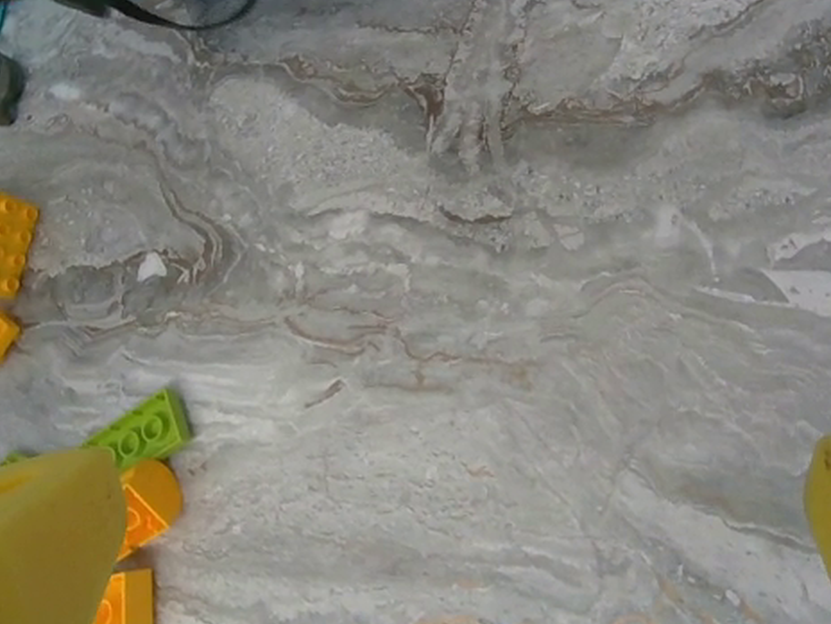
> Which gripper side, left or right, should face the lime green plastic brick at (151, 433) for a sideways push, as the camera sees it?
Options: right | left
left
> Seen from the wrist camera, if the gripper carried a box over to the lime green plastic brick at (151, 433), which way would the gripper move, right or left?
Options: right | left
left
